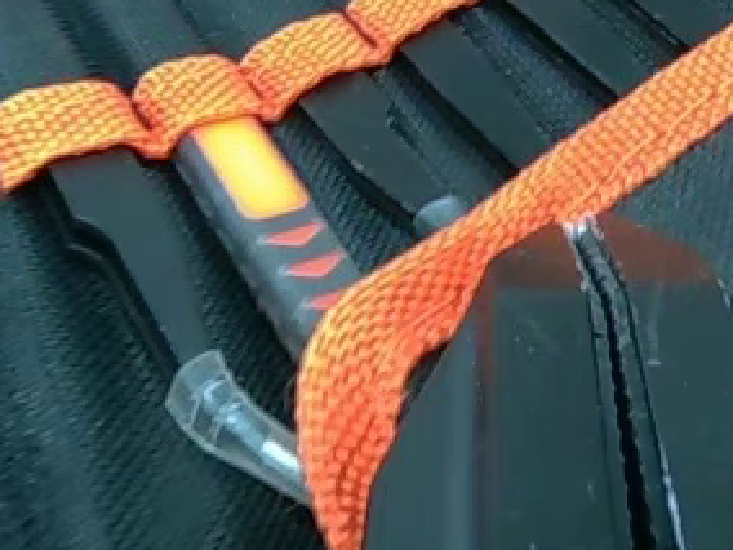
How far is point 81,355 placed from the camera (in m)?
0.104

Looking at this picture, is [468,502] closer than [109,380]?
Yes

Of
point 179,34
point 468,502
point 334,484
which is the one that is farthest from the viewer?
point 179,34

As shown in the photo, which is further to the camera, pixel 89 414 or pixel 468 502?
pixel 89 414

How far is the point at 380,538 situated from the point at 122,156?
6.6 centimetres

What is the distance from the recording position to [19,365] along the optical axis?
103 millimetres

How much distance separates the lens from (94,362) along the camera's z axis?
104 mm

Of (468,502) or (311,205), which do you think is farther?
(311,205)

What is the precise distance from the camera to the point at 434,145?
0.384 ft

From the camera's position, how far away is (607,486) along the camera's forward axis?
0.202ft

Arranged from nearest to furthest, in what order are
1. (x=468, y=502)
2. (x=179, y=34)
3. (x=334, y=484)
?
(x=468, y=502) → (x=334, y=484) → (x=179, y=34)

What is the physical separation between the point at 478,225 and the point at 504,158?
14 mm

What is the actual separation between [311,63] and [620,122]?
38 millimetres

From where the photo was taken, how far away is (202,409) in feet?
0.326

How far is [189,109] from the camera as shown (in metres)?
0.118

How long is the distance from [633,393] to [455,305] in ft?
0.111

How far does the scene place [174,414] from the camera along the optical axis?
100mm

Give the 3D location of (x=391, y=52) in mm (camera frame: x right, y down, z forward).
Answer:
(3, -27, 124)

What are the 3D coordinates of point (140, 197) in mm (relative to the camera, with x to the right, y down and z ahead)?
(-24, -9, 113)

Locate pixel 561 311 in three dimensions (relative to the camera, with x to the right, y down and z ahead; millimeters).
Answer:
(14, 3, 73)

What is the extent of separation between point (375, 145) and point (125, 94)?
1.18 inches

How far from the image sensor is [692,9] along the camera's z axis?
0.403ft
